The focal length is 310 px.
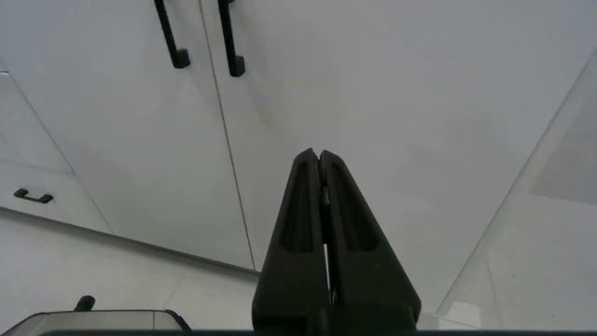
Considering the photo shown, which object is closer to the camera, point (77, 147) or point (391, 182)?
point (391, 182)

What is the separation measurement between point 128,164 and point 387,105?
467 mm

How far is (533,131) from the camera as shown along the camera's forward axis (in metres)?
0.318

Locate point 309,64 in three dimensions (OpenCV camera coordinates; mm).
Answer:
(11, -115, 327)

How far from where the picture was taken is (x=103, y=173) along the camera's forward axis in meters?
0.587

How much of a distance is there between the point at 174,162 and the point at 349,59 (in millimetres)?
348

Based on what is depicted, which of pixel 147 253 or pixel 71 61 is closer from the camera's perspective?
pixel 71 61

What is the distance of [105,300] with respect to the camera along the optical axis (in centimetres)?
73.4

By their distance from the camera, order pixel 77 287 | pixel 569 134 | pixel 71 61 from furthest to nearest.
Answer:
pixel 77 287 > pixel 71 61 > pixel 569 134

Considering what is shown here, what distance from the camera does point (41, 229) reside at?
895mm

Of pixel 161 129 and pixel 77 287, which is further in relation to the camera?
pixel 77 287

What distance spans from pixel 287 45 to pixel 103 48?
263mm

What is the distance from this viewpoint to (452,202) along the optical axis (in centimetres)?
40.6

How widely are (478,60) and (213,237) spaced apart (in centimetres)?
55.9

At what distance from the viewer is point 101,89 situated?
0.445 m

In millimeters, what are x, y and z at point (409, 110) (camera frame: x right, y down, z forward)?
(123, -67, 336)

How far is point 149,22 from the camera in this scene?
1.166 ft

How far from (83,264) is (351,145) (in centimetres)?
82.4

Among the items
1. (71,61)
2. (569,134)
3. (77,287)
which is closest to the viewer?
(569,134)

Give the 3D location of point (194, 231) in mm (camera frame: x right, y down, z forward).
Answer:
(-224, 131, 643)

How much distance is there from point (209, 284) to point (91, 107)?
19.19 inches

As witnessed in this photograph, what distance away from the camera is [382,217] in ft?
1.479

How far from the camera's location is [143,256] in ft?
2.677
